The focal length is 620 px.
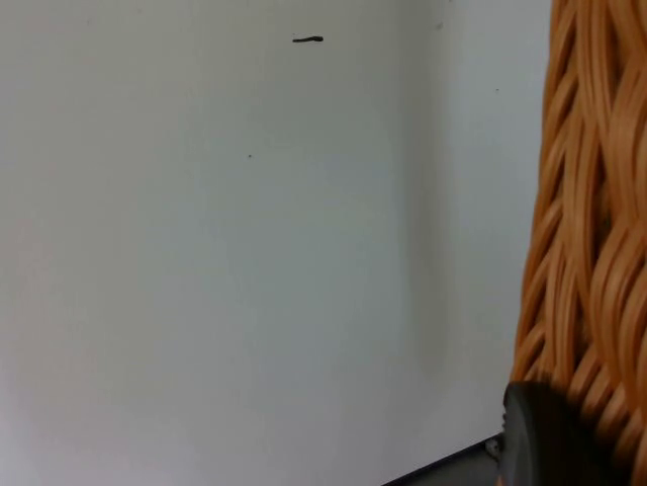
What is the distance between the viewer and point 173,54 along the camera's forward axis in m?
0.26

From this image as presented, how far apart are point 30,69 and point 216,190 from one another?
8.4 cm

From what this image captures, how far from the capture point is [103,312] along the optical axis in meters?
0.27

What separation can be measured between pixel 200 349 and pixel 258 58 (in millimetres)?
133

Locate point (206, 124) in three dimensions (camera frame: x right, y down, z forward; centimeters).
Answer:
(-5.2, -5.6, 26.6)

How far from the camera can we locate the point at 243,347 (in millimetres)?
295

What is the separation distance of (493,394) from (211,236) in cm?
19.4

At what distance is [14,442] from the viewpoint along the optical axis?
0.864 ft

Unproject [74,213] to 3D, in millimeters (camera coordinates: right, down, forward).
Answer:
(-102, -17, 253)

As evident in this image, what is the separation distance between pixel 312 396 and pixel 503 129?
17.0cm

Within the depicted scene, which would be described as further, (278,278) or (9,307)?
(278,278)

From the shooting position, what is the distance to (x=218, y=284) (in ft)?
0.93

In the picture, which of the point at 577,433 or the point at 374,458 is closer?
the point at 577,433

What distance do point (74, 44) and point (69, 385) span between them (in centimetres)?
14.0

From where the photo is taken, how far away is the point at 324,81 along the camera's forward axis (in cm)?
28.2

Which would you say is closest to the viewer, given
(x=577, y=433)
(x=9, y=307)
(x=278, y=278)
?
(x=577, y=433)

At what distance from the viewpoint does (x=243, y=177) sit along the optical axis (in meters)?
0.28

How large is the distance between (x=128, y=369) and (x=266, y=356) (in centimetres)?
6.3

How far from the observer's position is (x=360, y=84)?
0.948ft

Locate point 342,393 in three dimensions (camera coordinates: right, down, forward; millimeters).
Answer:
(8, 72, 322)

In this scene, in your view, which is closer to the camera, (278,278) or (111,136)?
(111,136)

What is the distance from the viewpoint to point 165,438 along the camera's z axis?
0.949ft

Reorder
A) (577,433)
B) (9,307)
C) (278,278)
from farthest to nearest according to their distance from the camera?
(278,278) → (9,307) → (577,433)
